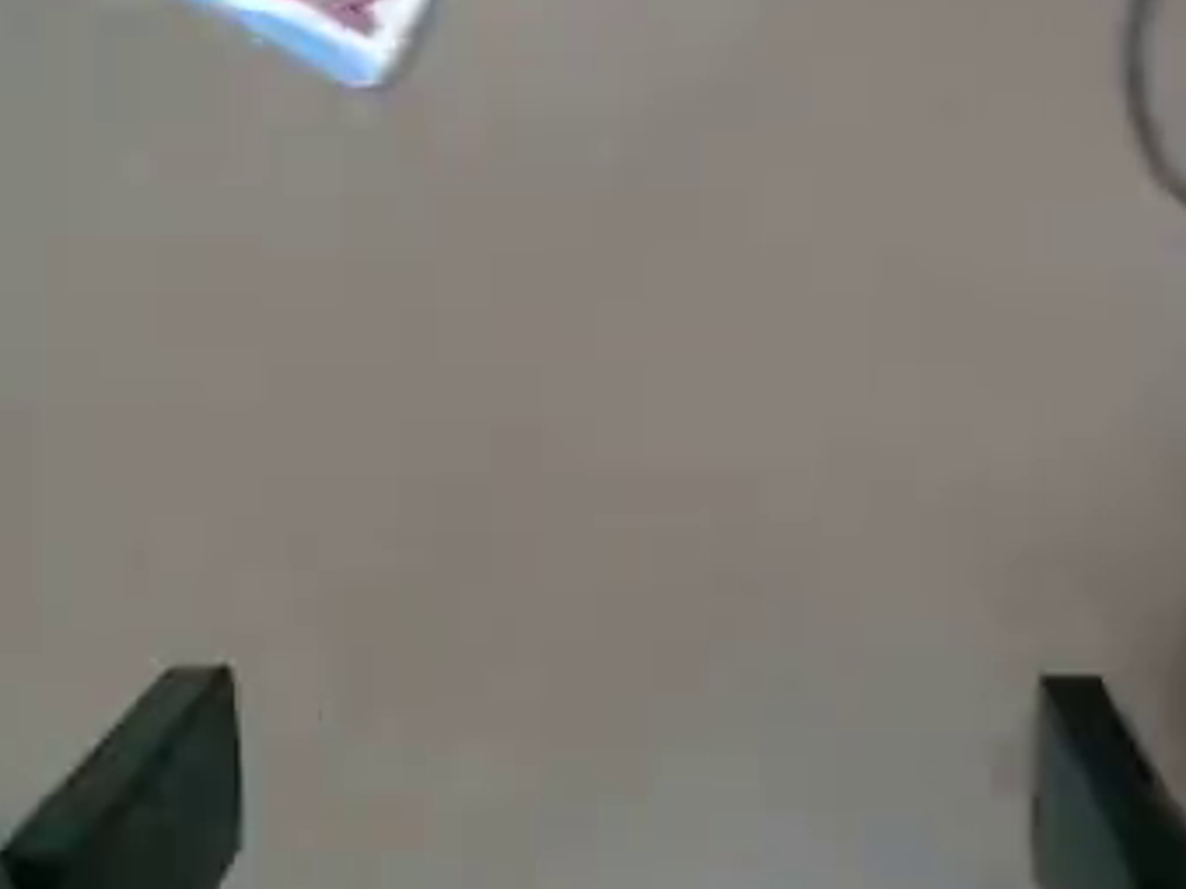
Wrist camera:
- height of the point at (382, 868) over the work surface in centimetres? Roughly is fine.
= 0
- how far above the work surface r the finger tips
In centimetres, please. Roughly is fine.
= 38
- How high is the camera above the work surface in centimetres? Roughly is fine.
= 53
